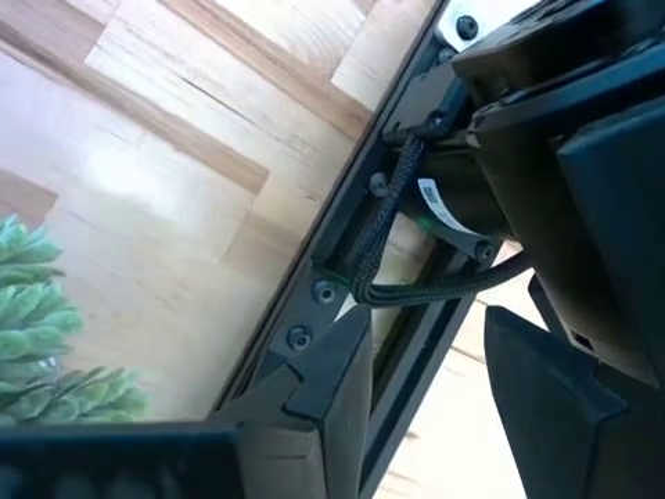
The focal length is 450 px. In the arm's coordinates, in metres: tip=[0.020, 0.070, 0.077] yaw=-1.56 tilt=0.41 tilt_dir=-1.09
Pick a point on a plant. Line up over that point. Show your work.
Plant: at (18, 318)
Spot straight below the gripper: (360, 266)
Error right in the image ≈ -0.084 m
Error up in the image ≈ 0.010 m, after correcting for the viewing angle (in raw pixels, the point is below the landing spot)
Image right, in the arm's axes = (cos(yaw), sin(yaw)) = (cos(-1.56), sin(-1.56)) = (0.011, -1.000)
Image up, in the arm's axes = (-sin(yaw), cos(yaw)) = (1.000, 0.011)
Move = error right * image right + error up * image up = -0.084 * (0.011, -1.000) + 0.010 * (1.000, 0.011) = (0.009, 0.084) m
New position = tip + move = (0.020, 0.070) + (0.009, 0.084) = (0.029, 0.154) m
Length of the move = sqrt(0.009^2 + 0.084^2) = 0.084 m
Lined up to begin with (within 0.02 m)? 0.084 >= 0.02, so no
